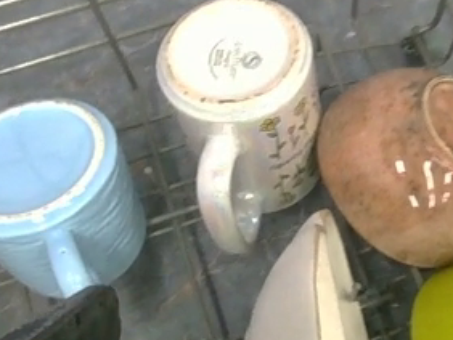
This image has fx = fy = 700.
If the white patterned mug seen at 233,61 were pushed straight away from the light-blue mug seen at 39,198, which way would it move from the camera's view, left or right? Right
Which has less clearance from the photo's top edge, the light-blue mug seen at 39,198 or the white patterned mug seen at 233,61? The white patterned mug
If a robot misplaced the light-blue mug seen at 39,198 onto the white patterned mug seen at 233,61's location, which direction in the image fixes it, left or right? Left
